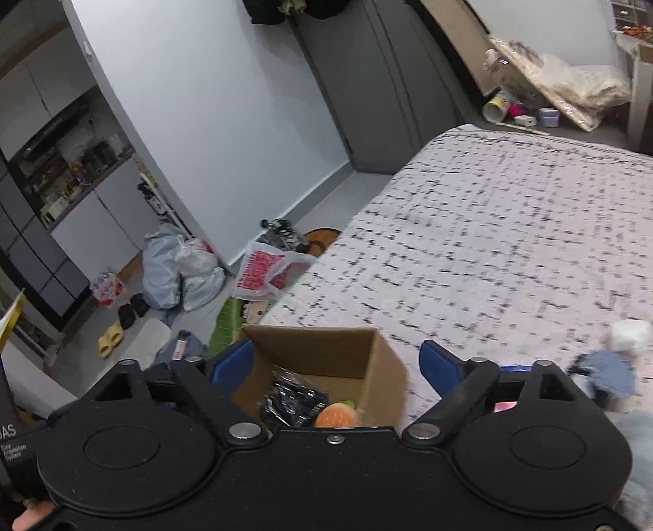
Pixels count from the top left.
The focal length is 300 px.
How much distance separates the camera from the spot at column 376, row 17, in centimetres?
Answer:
93 centimetres
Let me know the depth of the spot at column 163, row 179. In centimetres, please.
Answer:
111 centimetres
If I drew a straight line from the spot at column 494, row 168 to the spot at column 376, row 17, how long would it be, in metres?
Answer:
0.98 metres
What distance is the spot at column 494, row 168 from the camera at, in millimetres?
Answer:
471 millimetres
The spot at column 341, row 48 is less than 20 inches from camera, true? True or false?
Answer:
false
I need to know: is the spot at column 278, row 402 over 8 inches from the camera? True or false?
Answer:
true
